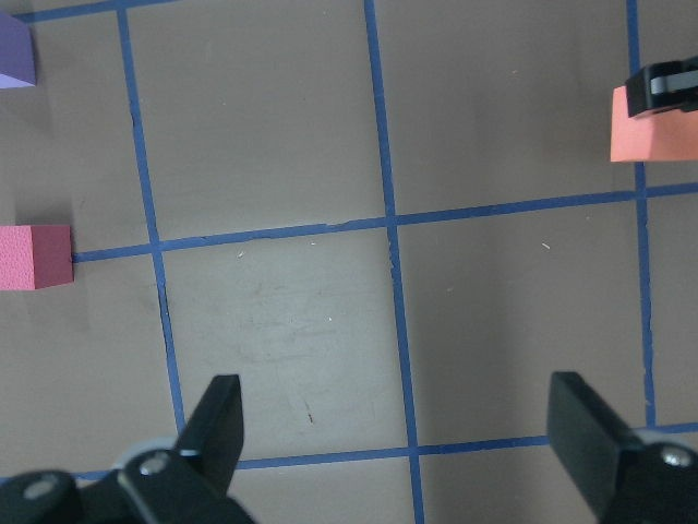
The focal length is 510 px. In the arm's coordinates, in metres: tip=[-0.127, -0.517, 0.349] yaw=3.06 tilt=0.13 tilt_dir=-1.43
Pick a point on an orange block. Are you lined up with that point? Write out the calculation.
Orange block: pixel (665, 135)
Spot straight below the gripper: (388, 270)
Error right in the picture ≈ 0.202 m
Error up in the picture ≈ 0.108 m
Picture right, in the arm's axes = (cos(yaw), sin(yaw)) = (cos(3.06), sin(3.06)) = (-0.997, 0.082)
Picture up, in the arm's axes = (-sin(yaw), cos(yaw)) = (-0.082, -0.997)
Move = error right × picture right + error up × picture up = 0.202 × (-0.997, 0.082) + 0.108 × (-0.082, -0.997) = (-0.210, -0.091) m
Target = tip + move = (-0.127, -0.517) + (-0.210, -0.091) = (-0.337, -0.608) m
Distance to move = √((-0.210)² + (-0.091)²) = 0.229 m
Lined up (within 0.02 m)? 0.229 ≥ 0.02, so no
